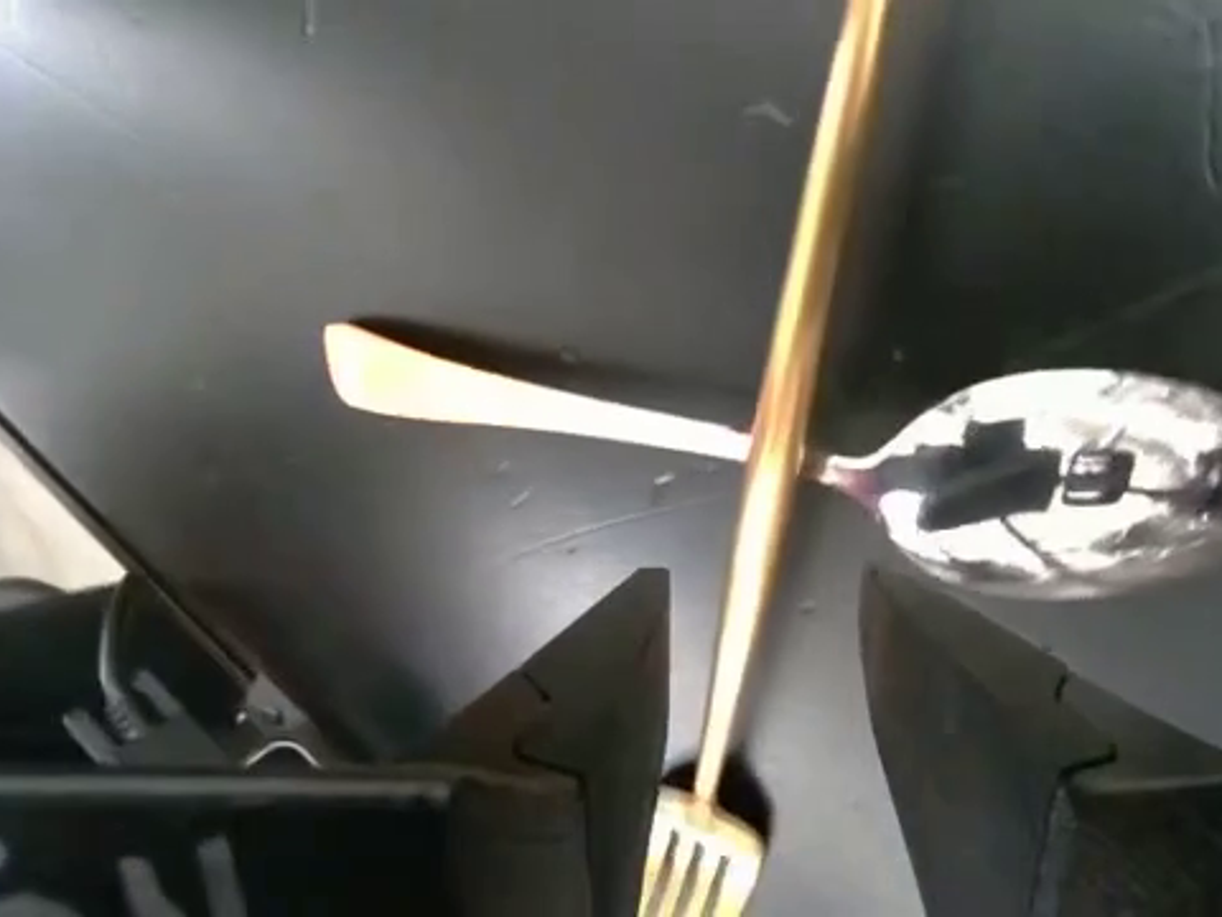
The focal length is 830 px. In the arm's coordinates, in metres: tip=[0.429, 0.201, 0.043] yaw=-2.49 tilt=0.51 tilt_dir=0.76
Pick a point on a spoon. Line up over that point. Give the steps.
Spoon: pixel (1078, 482)
Spot straight below the gripper: (847, 501)
Offset right in the image ≈ 0.033 m
Offset up in the image ≈ 0.010 m
Image right, in the arm's axes = (cos(yaw), sin(yaw)) = (cos(-2.49), sin(-2.49)) = (-0.795, -0.606)
Image up, in the arm's axes = (-sin(yaw), cos(yaw)) = (0.606, -0.795)
Move = offset right · image right + offset up · image up = 0.033 · (-0.795, -0.606) + 0.010 · (0.606, -0.795) = (-0.020, -0.028) m
Goal = tip + move = (0.429, 0.201) + (-0.020, -0.028) = (0.409, 0.173) m
Distance to move = √((-0.020)² + (-0.028)²) = 0.034 m
Lined up before the move (within 0.02 m)? 0.034 ≥ 0.02, so no
